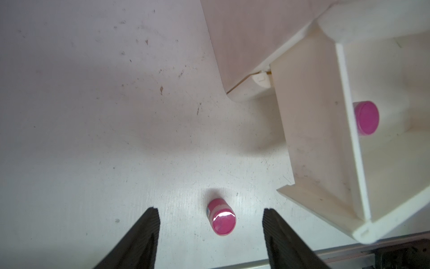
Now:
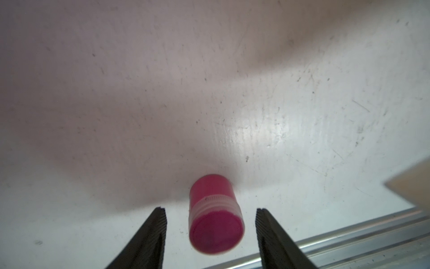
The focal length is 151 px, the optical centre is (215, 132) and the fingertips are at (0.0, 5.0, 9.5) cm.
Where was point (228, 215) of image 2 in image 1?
[230, 214]
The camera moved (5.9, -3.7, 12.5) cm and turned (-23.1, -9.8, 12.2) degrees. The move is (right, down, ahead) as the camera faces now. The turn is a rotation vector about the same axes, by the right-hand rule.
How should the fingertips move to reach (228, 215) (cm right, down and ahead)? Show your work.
Same point in image 1: (230, 214)
Lens distortion: small
With the camera's turn undone = (230, 214) rotated by (23.1, 9.8, -12.2) degrees = (263, 141)
Disparity in y = 141 - 215 = -74 px
Pixels from centre = 141 - 132 = 9 px
Depth = (focal length * move down - pixels from centre * move ahead) / disparity = (151 * (-3.7) - 9 * 12.5) / (-74) = (-558.7 - 112.5) / (-74) = -671.2 / (-74) = 9.1 cm
Right of the camera ~ 0.8 cm
Down from the camera ~ 4.7 cm
Offset = (right, down, depth) - fingertips = (0.8, 4.7, 9.1) - (0.0, 5.0, 9.5) = (0.8, -0.3, -0.4) cm
Between the fingers? yes
